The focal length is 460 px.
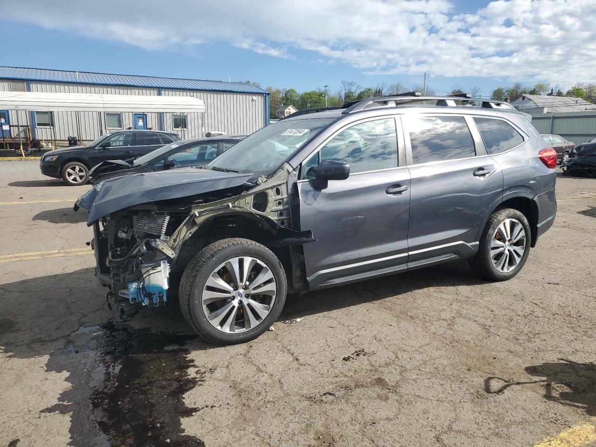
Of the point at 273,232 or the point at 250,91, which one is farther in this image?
the point at 250,91

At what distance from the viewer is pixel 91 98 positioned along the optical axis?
87.2 ft

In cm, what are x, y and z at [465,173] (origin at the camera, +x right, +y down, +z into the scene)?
(170, -51, 472)

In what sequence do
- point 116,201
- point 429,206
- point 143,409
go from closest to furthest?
point 143,409
point 116,201
point 429,206

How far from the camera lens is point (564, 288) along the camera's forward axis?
503 centimetres

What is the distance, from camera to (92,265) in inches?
233

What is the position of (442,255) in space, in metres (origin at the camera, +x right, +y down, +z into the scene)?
(1.46, 0.33, 4.70)

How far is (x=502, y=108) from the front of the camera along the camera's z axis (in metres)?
5.52

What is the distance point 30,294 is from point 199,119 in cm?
3090

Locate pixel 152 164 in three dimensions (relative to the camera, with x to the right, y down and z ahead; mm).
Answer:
(-2732, -1110, 8750)

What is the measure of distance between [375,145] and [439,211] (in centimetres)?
92

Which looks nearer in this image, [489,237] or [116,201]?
[116,201]

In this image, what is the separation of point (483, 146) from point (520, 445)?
10.8 feet

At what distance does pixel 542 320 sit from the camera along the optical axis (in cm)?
421

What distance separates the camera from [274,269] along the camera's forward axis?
3801 mm

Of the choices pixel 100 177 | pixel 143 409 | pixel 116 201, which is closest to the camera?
pixel 143 409

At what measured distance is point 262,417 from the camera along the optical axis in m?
2.82

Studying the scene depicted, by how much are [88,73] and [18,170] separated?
61.5 ft

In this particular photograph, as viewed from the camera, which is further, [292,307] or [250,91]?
[250,91]

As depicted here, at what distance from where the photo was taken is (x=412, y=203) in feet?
14.4

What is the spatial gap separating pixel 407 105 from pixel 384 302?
203cm

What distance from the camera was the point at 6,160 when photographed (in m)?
23.0

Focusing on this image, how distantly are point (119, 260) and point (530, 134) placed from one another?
4671 mm
